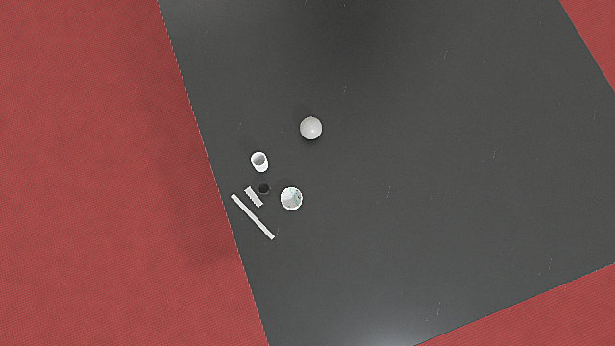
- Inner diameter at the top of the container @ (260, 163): 32 mm
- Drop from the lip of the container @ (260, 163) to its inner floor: 48 mm
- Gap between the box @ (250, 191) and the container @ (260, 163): 45 mm
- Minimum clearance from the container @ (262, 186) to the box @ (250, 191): 8 mm
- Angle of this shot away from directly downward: 14°
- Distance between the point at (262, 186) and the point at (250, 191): 35 mm
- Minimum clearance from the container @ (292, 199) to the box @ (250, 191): 45 mm
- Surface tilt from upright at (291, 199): 90°
